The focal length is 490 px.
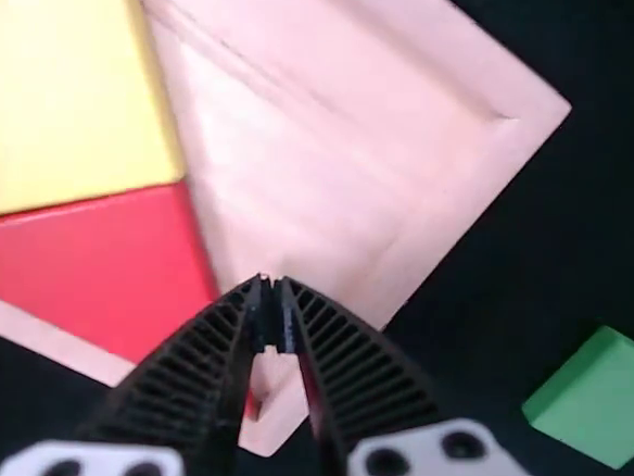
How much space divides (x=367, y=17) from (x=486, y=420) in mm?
120

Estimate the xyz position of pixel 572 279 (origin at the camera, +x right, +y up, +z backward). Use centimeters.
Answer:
(6.9, -1.1, -13.4)

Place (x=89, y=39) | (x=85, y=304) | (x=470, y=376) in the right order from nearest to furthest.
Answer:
(x=89, y=39), (x=85, y=304), (x=470, y=376)

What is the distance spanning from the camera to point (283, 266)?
125mm

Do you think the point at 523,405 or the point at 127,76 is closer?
the point at 127,76

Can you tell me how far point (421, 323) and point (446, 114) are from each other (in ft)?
0.188

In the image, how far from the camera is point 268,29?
0.338 ft

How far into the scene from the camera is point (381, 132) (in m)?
0.113

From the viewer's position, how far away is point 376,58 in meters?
0.106

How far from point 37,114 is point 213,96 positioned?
37 millimetres

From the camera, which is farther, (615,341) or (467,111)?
(615,341)

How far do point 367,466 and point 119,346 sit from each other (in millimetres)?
80

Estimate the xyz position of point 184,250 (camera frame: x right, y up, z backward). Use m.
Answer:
(-0.032, -0.003, -0.117)

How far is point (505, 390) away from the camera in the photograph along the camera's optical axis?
14.8cm

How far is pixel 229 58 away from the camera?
0.344ft

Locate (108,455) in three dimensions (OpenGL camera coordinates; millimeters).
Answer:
(-31, -32, -74)

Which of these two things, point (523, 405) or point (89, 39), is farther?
point (523, 405)

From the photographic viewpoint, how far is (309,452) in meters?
0.154

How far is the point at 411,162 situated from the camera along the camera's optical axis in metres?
0.116

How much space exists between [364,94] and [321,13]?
0.75 inches

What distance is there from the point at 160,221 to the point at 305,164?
0.119 feet

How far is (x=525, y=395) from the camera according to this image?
149mm

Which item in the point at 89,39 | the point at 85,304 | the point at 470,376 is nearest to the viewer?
the point at 89,39
